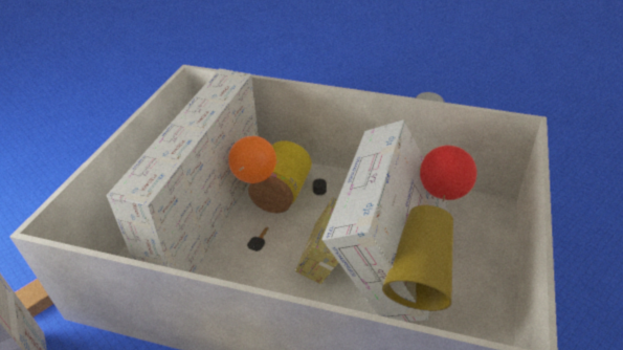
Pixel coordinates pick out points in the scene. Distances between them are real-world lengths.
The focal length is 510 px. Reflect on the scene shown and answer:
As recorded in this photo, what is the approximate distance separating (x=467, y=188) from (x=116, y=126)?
2.358ft

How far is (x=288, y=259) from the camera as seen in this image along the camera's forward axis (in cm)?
77.6

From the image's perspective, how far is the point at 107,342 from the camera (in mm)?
696

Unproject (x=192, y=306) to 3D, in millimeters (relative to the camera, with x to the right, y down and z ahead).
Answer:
(-134, 149, 593)

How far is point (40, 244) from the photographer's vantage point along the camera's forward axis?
0.603 metres

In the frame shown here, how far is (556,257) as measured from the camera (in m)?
0.751

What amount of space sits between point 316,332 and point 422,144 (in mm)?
399

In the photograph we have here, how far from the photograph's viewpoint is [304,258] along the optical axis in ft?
2.325

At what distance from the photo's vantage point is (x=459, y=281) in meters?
0.726

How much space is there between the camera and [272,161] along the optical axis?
0.767m

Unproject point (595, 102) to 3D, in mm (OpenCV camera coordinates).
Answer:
(609, -156, 1045)

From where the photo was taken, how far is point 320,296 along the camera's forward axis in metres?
0.723

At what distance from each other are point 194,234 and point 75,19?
98.7 cm

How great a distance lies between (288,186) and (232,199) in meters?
0.103

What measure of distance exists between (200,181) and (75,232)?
172 millimetres

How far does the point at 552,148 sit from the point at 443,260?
49.0cm

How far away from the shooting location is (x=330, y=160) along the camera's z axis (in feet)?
3.019

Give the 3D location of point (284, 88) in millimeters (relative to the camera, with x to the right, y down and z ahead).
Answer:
(-44, -143, 846)
